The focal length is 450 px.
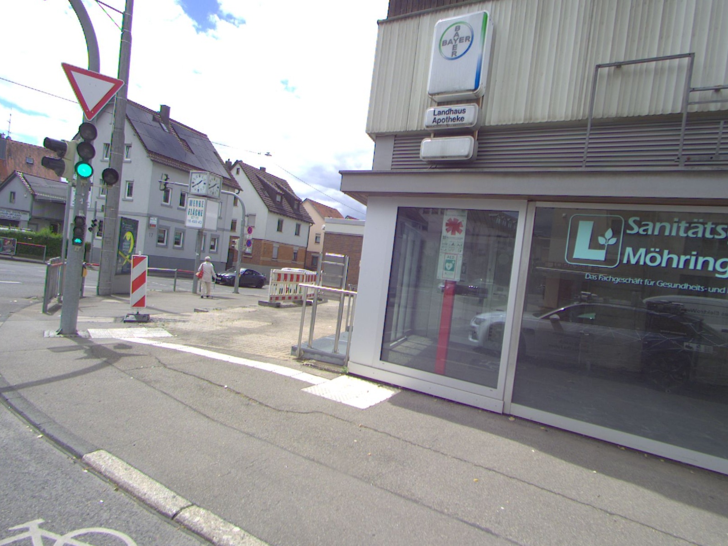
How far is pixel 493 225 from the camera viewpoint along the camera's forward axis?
5067 mm

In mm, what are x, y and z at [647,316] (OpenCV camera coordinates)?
(5175, 759, 8012)

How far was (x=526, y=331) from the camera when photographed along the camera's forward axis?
4747 mm

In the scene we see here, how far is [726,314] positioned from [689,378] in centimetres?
134

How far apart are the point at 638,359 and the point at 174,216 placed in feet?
117

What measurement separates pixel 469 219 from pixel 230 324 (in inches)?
251

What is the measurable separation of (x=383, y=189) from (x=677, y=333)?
1226cm

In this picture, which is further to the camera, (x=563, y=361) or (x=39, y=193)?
(x=39, y=193)

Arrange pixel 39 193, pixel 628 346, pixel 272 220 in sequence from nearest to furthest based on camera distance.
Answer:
pixel 628 346 < pixel 39 193 < pixel 272 220

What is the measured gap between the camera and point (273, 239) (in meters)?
49.2

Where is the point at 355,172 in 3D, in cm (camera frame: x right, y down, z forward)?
(-11, -121, 566)

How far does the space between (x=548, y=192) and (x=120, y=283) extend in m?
15.6

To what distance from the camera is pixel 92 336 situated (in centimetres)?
744

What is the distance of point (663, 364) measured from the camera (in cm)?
969

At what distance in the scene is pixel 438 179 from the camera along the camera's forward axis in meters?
5.09

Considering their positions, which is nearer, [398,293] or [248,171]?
[398,293]

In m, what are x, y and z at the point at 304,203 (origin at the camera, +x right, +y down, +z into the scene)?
(-8.33, -9.43, 63.67)

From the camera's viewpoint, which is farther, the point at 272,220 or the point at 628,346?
the point at 272,220

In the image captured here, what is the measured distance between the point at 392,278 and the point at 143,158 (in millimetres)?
34692

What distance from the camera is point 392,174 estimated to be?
17.8 feet

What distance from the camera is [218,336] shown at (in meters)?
8.15

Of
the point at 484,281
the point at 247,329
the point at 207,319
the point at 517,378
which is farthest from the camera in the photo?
the point at 207,319

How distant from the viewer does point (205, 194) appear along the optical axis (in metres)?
19.9
